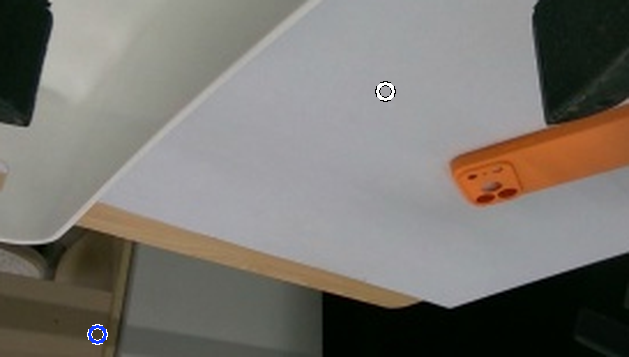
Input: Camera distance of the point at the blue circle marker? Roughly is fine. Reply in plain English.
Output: The z-distance from the camera to the point at the blue circle marker is 1430 millimetres.
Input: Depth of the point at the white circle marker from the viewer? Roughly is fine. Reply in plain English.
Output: From the viewpoint of this photo, the point at the white circle marker is 317 millimetres away.
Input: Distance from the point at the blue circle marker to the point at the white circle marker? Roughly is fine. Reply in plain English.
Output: The point at the white circle marker and the point at the blue circle marker sit about 1369 millimetres from each other.
